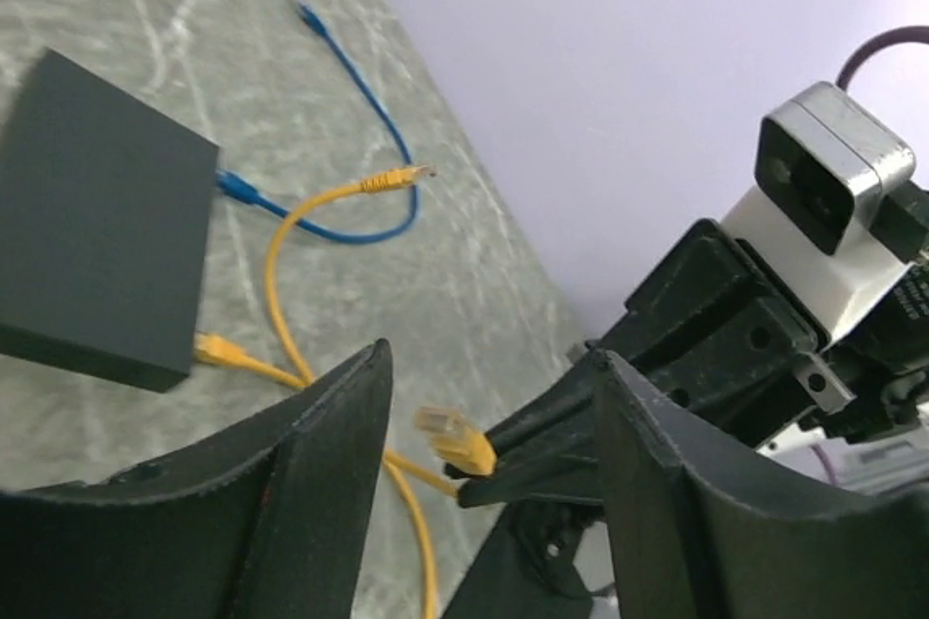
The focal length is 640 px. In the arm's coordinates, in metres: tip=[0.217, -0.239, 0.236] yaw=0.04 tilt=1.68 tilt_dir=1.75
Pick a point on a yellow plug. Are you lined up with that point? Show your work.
Yellow plug: at (458, 443)
Spot straight below the gripper: (37, 605)
Error right in the image ≈ 0.027 m
Error up in the image ≈ 0.008 m
Image right, in the arm's axes = (cos(yaw), sin(yaw)) = (cos(0.04), sin(0.04)) = (0.999, 0.040)
Image up, in the arm's axes = (-sin(yaw), cos(yaw)) = (-0.040, 0.999)
Move = error right · image right + error up · image up = 0.027 · (0.999, 0.040) + 0.008 · (-0.040, 0.999) = (0.027, 0.009) m
Goal = tip + move = (0.217, -0.239) + (0.027, 0.009) = (0.244, -0.230) m
Distance to move = √(0.027² + 0.009²) = 0.028 m
Lined up (within 0.02 m)? 0.028 ≥ 0.02, so no
